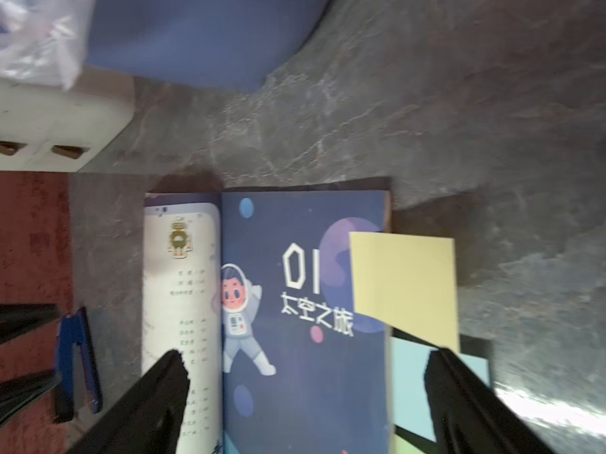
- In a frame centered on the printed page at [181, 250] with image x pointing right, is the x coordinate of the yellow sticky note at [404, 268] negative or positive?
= positive
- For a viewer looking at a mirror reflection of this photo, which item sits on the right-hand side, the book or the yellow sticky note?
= the book
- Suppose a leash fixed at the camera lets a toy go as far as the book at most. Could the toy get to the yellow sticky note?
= yes
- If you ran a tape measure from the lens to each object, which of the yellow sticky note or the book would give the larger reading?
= the book
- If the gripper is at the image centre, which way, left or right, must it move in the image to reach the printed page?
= left
